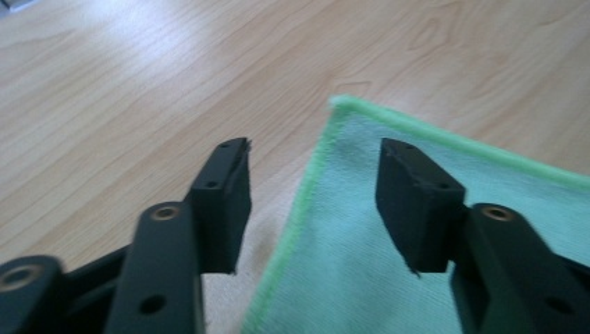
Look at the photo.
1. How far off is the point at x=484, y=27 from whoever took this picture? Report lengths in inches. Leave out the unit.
8
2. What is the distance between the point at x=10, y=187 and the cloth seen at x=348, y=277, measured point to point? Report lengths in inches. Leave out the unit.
7
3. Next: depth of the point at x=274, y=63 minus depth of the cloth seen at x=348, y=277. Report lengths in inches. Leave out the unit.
3
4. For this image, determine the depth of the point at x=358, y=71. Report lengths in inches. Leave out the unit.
7
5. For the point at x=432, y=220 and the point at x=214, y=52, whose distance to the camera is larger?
point at x=214, y=52
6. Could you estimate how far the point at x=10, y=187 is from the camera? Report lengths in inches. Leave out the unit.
6
